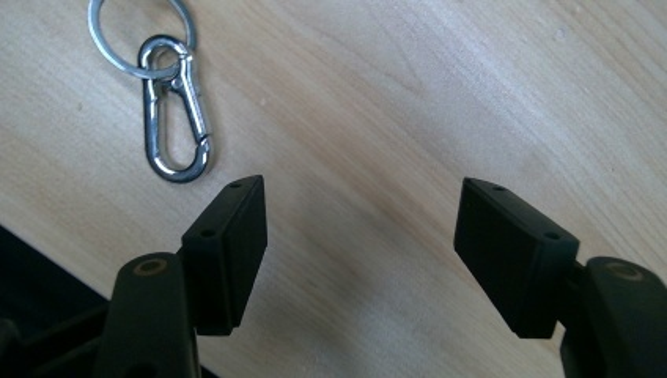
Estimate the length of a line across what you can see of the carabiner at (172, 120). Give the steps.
True size ≈ 4.8 cm
Endpoints: (156, 37), (185, 182)
Size in pixels = sqrt((185 - 156)^2 + (182 - 37)^2) = 148 px
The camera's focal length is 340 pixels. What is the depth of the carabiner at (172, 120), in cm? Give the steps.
Depth = focal length * true size / size in pixels = 340 * 4.8 / 148 = 11.0 cm
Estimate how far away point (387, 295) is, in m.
0.133
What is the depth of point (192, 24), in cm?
11.4
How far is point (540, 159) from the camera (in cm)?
12.7
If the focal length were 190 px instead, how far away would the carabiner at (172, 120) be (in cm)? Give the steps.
Depth = focal length * true size / size in pixels = 190 * 4.8 / 148 = 6.2 cm
